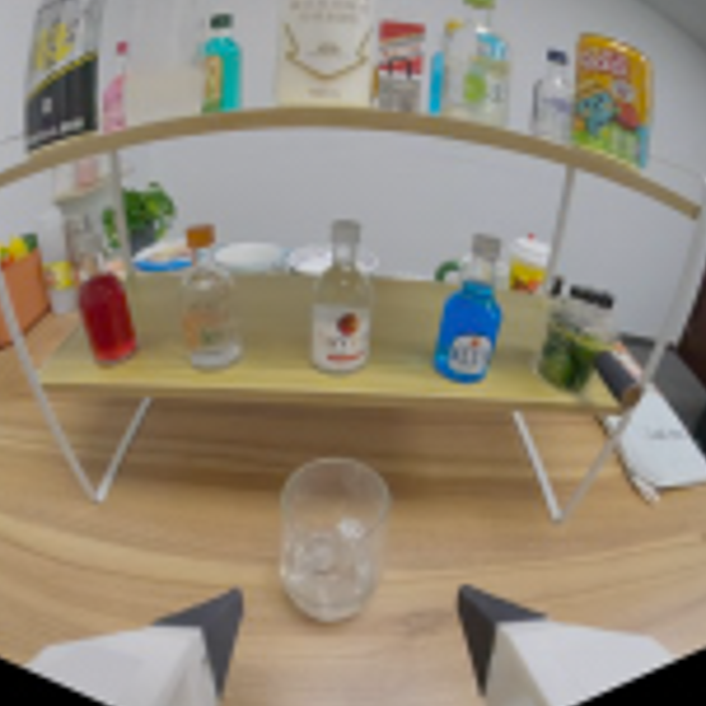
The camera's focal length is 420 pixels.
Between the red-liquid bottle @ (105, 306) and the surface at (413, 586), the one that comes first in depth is the red-liquid bottle @ (105, 306).
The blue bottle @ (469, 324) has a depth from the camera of 9.9 in.
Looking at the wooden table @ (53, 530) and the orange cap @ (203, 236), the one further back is the wooden table.
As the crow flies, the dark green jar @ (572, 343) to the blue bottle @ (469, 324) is 3.2 in.
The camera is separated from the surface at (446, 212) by 77.6 in.
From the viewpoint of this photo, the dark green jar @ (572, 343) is 10.1 in away.
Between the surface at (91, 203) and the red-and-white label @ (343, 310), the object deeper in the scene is the surface at (91, 203).
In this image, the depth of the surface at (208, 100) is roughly 10.2 in.
